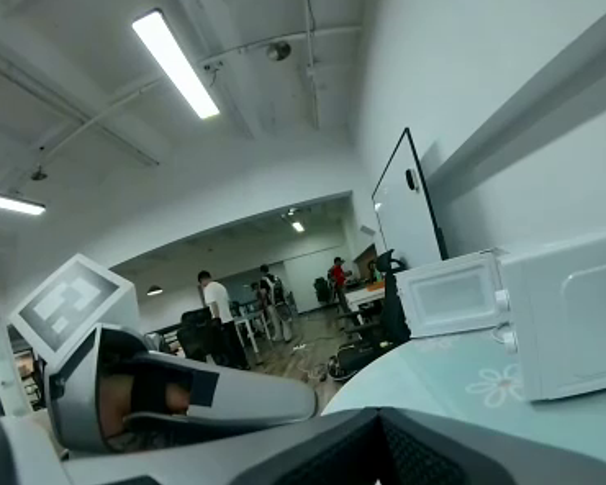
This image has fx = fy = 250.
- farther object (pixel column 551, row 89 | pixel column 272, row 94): pixel column 272, row 94
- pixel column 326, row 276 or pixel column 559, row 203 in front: pixel column 559, row 203
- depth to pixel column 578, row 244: 0.203 m
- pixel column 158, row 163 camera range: 3.786 m
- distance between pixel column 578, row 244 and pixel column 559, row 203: 0.704 m
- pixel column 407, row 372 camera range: 0.564 m
